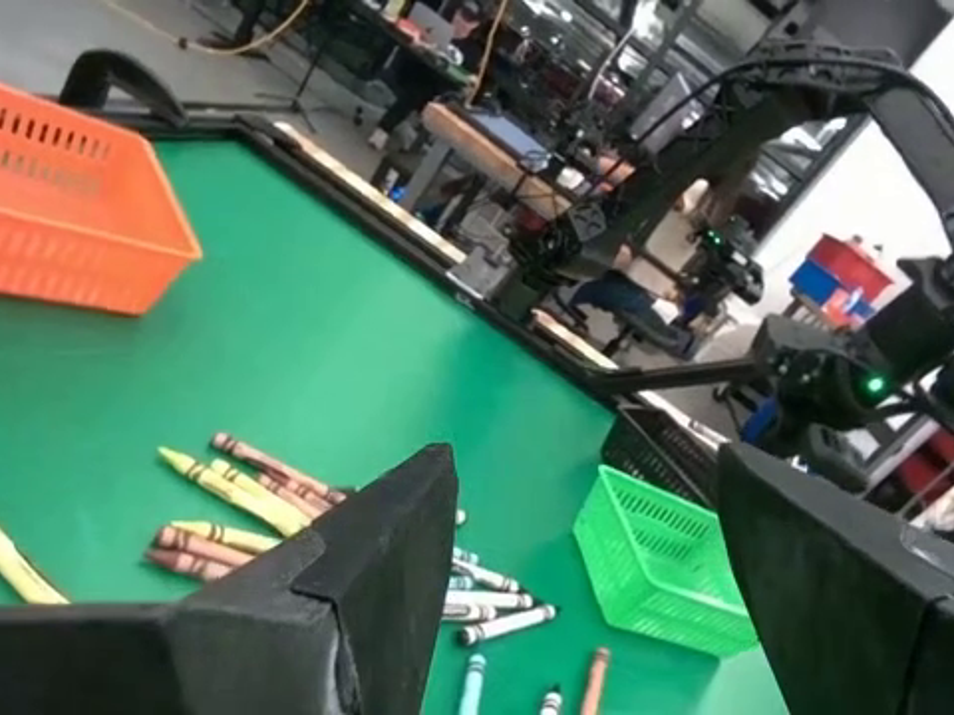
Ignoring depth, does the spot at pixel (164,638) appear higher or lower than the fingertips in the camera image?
lower

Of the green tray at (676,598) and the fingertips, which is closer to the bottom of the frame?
the green tray at (676,598)

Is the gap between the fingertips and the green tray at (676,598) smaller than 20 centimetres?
no

